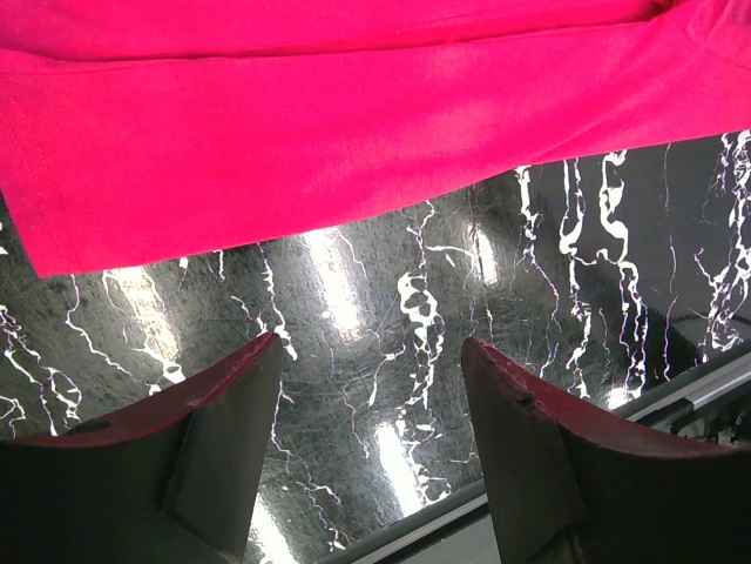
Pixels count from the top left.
<question>Tell me the gap between the fingertips and the magenta cloth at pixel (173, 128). Answer in cm. Write numbers in words.</question>
<answer>sixteen centimetres</answer>
